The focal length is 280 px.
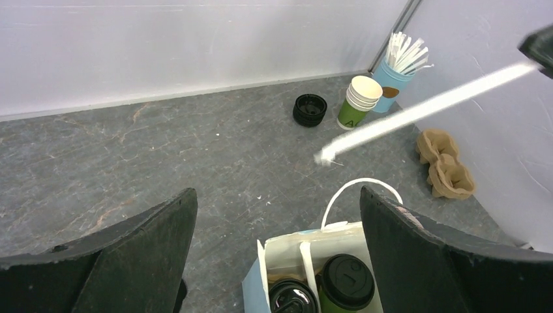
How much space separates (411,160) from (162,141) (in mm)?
695

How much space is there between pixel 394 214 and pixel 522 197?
883 mm

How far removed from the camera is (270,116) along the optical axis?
2.643ft

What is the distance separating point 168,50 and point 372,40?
0.663 metres

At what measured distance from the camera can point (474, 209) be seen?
30.83 inches

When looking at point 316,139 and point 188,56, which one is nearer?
point 188,56

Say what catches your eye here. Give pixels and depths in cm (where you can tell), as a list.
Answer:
- bag (327, 244)
- long white wrapped straw (417, 107)
- cardboard cup carrier (446, 166): 76.0 cm

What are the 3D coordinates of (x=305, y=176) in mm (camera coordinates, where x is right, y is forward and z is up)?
(62, 717, -48)

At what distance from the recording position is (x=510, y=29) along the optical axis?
68.7 cm

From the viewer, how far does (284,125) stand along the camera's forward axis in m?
0.798

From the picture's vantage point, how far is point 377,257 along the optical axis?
4.78 inches

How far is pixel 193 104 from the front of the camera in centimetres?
76.6

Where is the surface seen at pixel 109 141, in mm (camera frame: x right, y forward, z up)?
(-397, 647, 38)

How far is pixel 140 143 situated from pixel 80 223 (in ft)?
0.691

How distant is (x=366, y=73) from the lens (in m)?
1.051

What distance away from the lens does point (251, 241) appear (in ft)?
1.940

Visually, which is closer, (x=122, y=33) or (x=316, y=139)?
(x=122, y=33)

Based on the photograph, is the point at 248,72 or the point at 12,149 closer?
the point at 12,149
